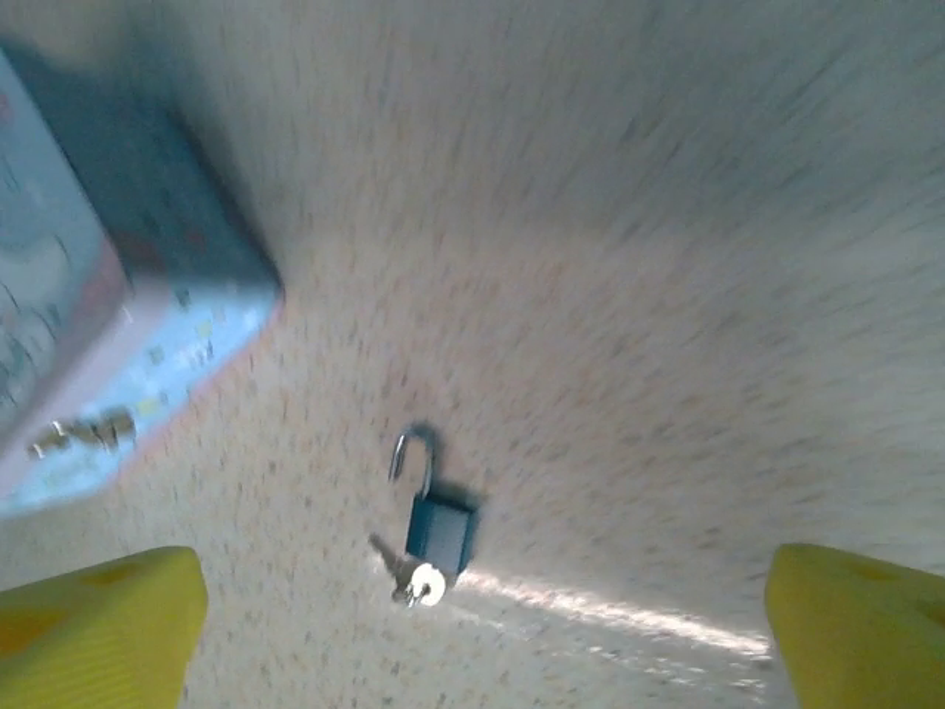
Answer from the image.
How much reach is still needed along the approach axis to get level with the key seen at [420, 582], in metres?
About 0.099 metres, forward only.

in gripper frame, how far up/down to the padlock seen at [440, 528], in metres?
You'd move 0.082 metres down.

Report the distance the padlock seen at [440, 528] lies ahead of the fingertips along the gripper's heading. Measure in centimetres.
About 9.8 centimetres, forward only.

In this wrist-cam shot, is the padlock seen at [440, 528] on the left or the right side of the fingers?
Looks like left.

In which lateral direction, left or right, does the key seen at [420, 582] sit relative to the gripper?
Left.

